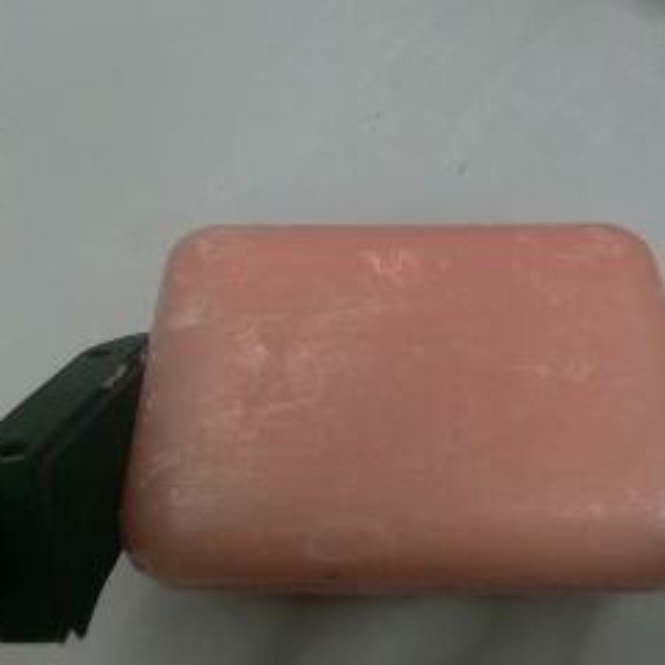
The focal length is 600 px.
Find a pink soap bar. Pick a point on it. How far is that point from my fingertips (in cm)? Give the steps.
Where the fingertips would meet: at (397, 372), depth ≈ 11.4 cm
Pink soap bar: at (422, 428), depth ≈ 7.4 cm
Ahead = object depth − fingertip depth = 7.4 − 11.4 = -4.0 cm
Right of the fingertips ≈ 0.0 cm
Down from the fingertips ≈ 0.4 cm
Straight-line distance = √(ahead² + right² + down²) = √((-4.0)² + 0.0² + 0.4²) = 4.0 cm
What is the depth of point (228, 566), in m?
0.070
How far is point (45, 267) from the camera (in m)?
0.136
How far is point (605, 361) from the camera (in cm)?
7.8
